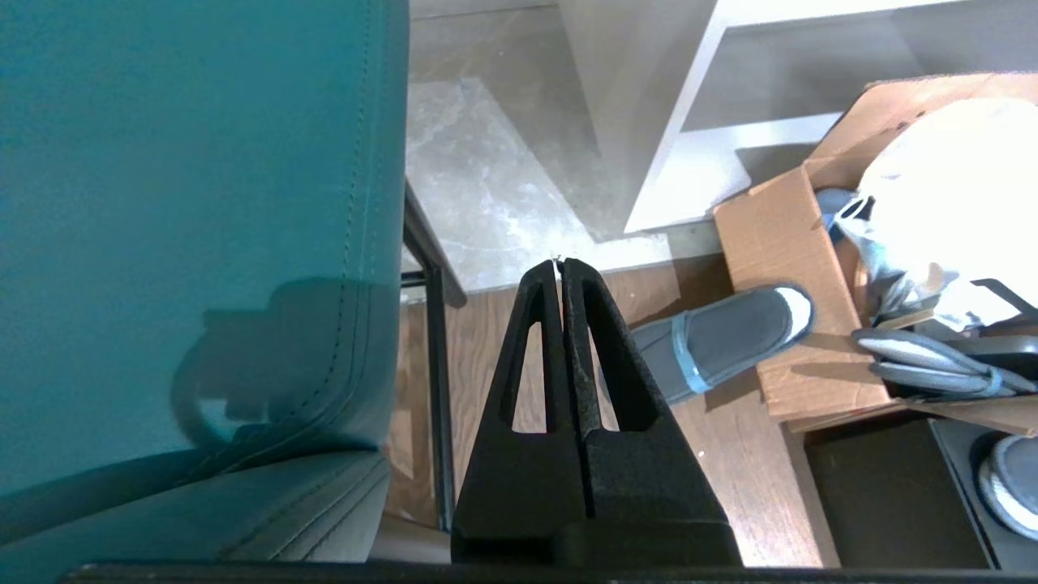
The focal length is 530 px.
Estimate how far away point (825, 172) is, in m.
0.626
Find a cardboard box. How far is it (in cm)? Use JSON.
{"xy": [779, 268], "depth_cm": 62.4}
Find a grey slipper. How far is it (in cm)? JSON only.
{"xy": [722, 337], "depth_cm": 62.4}
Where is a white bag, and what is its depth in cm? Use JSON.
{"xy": [949, 211], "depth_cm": 55.5}
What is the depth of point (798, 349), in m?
0.593
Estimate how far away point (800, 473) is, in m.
0.692
